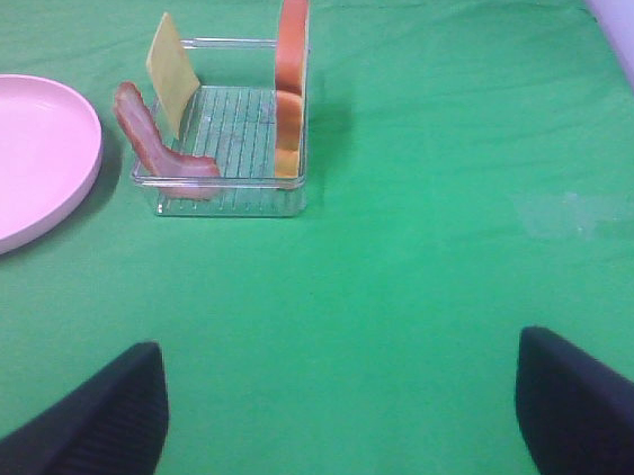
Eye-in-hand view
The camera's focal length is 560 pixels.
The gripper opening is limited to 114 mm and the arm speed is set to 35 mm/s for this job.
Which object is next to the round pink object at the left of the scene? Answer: A grey wire-like basket is next to the round pink object.
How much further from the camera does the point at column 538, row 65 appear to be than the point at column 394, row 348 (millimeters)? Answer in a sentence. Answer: Behind the point at column 394, row 348, at a greater camera distance, sits the point at column 538, row 65, by 204 mm.
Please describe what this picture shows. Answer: The picture shows a wire-like basket holding several tan, brown and reddish items on a green surface, with part of a pink round object at the left and two dark gripper tips at the bottom edge.
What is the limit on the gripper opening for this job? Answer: 114 mm
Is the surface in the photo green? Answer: Yes, it is green.
